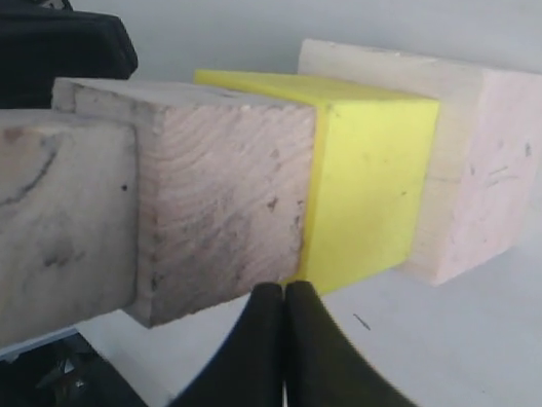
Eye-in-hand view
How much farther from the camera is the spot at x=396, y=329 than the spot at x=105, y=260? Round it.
approx. 0.19 m
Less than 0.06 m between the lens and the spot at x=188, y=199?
nope
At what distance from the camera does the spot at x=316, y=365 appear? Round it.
approx. 0.08 m
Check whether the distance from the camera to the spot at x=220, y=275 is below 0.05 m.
nope
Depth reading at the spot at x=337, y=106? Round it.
approx. 0.13 m
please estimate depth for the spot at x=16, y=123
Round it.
approx. 0.09 m
